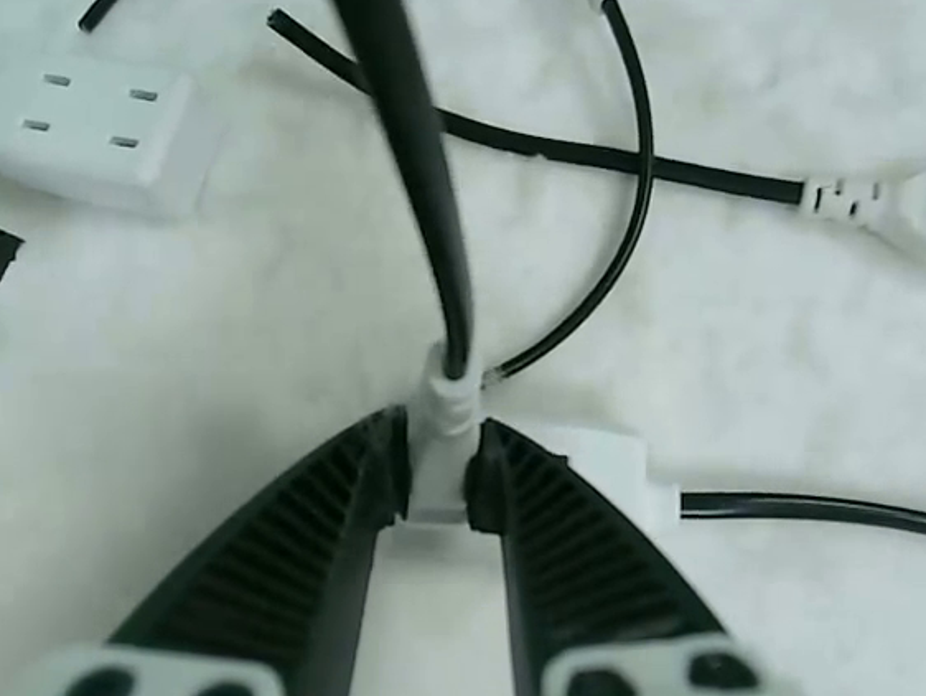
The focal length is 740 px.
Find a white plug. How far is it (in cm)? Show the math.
Location: (104, 132)
Edge pixels: (83, 200), (106, 62)
Apparent size = sqrt((106 - 83)^2 + (200 - 62)^2) = 140 px
True size ≈ 3.0 cm
Distance = focal length * true size / apparent size = 740 * 3.0 / 140 = 15.9 cm
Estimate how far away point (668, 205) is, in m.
0.167
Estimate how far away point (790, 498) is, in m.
0.148
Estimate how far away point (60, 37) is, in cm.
18.4
